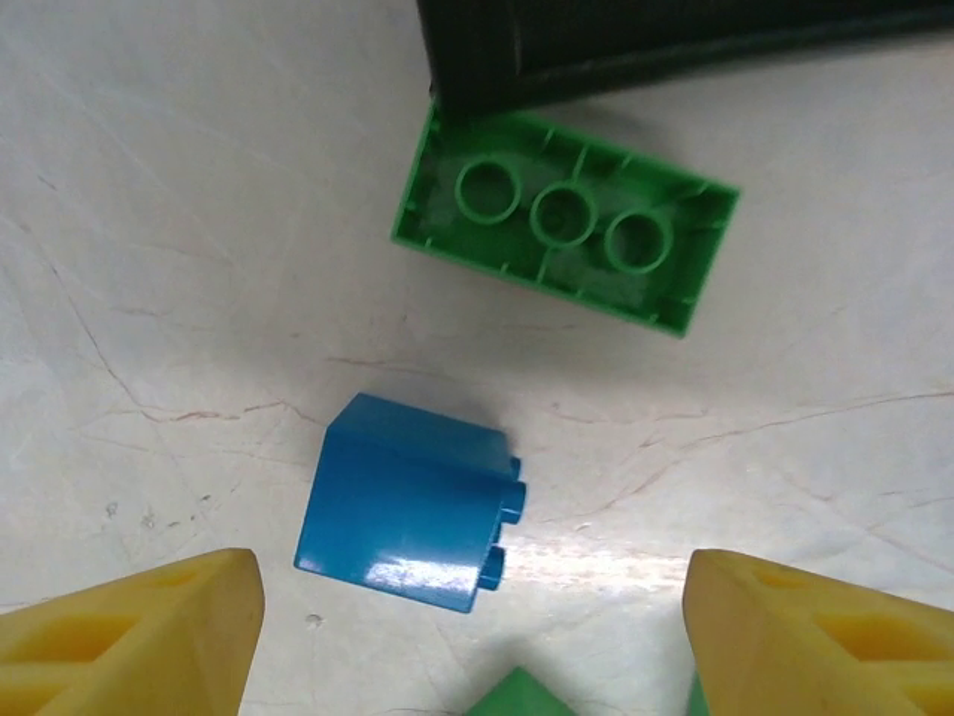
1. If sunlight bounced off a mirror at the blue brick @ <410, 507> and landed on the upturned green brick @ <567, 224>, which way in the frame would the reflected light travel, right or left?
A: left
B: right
B
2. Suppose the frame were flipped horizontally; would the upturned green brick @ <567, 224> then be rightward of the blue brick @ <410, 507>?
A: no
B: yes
A
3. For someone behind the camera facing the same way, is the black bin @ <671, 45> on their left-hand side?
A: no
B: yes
A
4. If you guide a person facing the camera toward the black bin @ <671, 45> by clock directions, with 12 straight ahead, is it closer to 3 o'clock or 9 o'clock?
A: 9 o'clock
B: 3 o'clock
A
